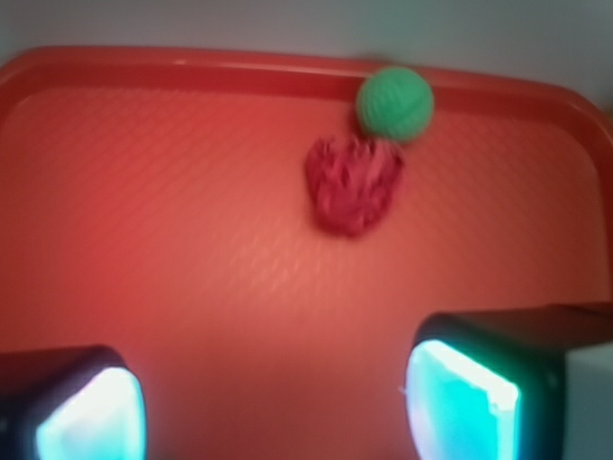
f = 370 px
Operator: Given 4 inches, is point (495, 37) nearer the camera than that? (Y/N)
Robot: N.
Operator: What's the distance between point (495, 37) and point (384, 315)? Give it in inches.
Robot: It's about 6.5 inches.
Operator: Could you estimate how far point (91, 199) is from the camera? Give it in inches.
Robot: Depth: 7.6 inches.
Operator: How far apart, point to point, are point (459, 275) and point (230, 116)? Give it in inches.
Robot: I'd say 6.3 inches.
Operator: Checking: how far is point (384, 315) from my camera right now? Give it in inches.
Robot: 7.9 inches.
Operator: At what distance from the camera does point (459, 275) appear? Give it in inches.
Robot: I'd estimate 8.3 inches.
Operator: How far does the camera sit from point (230, 116)? Give it in inches.
Robot: The camera is 8.4 inches from point (230, 116).
